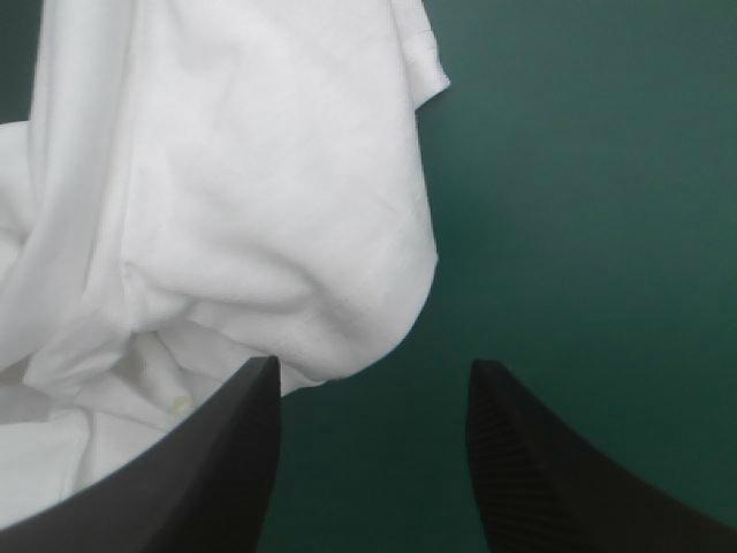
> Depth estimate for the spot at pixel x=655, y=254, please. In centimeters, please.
20.9 centimeters
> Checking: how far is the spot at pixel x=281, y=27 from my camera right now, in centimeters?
17.7 centimeters
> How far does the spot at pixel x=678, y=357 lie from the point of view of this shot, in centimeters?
21.6 centimeters
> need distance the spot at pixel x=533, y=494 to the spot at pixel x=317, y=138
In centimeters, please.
12.4 centimeters
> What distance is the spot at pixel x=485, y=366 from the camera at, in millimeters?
113 millimeters
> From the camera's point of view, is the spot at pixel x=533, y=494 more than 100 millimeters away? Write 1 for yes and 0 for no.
0
